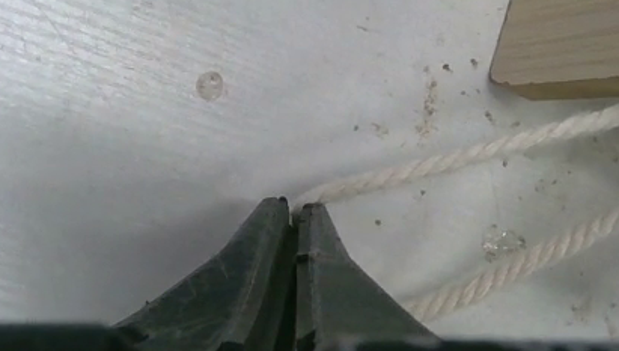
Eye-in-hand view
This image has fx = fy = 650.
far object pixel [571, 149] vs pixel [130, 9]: Pixel [571, 149].
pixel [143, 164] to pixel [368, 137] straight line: 5.9 centimeters.
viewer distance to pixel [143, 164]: 15.6 centimeters.
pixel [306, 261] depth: 10.7 centimeters.
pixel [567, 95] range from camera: 17.1 centimeters.
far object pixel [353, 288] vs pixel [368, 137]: Pixel [368, 137].
